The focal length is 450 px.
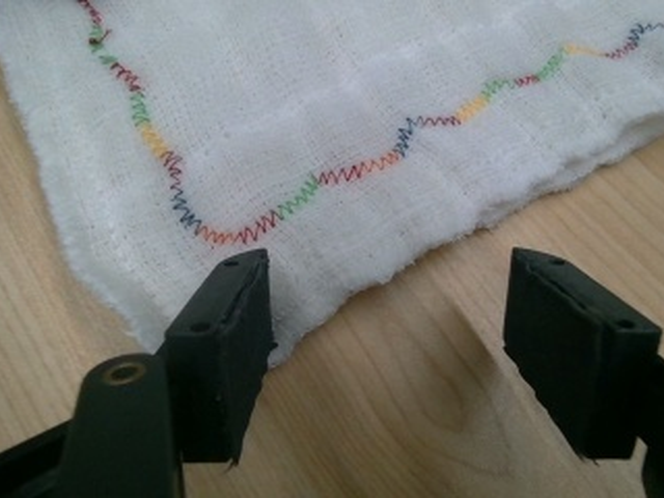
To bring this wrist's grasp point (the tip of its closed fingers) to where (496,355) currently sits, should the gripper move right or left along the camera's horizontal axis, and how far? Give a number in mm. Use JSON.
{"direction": "right", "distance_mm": 28}

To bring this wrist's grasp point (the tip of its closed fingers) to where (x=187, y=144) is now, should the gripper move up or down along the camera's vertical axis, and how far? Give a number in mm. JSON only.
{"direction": "up", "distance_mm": 31}

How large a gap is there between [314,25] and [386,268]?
8.4 centimetres

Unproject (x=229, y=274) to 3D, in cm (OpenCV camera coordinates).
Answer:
(-1.8, 0.5, 8.1)

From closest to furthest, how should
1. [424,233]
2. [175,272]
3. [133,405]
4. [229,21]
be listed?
[133,405]
[175,272]
[424,233]
[229,21]

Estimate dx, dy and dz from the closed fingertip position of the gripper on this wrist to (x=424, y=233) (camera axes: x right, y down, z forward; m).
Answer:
(0.011, -0.011, 0.006)

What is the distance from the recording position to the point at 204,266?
96mm

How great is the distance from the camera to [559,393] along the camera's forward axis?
72 mm

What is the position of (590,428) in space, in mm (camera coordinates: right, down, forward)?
(39, 27, 65)

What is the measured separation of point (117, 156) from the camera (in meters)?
0.10

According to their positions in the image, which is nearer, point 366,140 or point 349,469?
point 349,469

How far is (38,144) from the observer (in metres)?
0.12

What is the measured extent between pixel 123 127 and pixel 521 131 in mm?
110

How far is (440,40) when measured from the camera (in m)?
0.14

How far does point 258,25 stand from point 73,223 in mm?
80

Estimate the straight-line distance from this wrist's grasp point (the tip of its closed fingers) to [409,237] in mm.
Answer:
13

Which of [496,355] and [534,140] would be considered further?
[534,140]

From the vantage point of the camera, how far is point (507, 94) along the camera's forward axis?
139 mm

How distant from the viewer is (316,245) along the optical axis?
10.0cm

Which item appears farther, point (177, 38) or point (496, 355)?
point (177, 38)

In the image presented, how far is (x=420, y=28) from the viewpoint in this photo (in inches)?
5.74

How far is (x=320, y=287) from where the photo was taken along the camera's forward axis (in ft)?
0.34

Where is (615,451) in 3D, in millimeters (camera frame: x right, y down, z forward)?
(43, 31, 66)

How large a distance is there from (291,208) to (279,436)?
5.1 cm

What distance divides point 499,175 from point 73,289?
0.12 m

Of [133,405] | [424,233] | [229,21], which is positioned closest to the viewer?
[133,405]

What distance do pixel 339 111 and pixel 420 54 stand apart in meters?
0.04
